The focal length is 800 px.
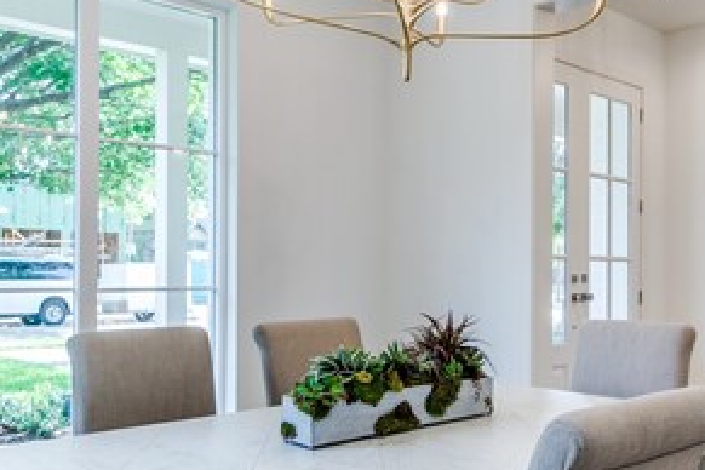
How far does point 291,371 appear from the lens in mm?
2783

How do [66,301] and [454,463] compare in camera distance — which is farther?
[66,301]

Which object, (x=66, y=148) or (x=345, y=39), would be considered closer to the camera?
(x=66, y=148)

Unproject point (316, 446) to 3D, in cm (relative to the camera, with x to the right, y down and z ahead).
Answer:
(-8, 51, 191)

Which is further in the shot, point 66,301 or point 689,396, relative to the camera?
point 66,301

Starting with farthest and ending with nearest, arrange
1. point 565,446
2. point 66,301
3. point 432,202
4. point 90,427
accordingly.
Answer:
point 432,202
point 66,301
point 90,427
point 565,446

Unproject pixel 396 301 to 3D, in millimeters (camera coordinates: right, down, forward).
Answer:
(264, 396, 4657)

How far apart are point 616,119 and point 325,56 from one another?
220 centimetres

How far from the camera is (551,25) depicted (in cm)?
418

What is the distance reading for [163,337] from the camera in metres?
2.58

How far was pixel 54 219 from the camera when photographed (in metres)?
3.60

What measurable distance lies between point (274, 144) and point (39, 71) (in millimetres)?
1172

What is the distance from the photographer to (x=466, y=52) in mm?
4334

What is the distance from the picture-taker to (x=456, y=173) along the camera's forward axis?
4353mm

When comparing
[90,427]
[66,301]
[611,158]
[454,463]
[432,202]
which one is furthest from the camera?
[611,158]

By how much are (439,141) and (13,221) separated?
220 cm

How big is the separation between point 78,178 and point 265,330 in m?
1.38

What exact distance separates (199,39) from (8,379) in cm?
187

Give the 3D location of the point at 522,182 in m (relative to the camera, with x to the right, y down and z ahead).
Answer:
(0.87, -0.26, 4.02)

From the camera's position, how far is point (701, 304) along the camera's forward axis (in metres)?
5.61

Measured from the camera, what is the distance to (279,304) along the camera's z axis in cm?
425

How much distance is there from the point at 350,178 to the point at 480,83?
36.1 inches

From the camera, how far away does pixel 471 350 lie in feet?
7.46
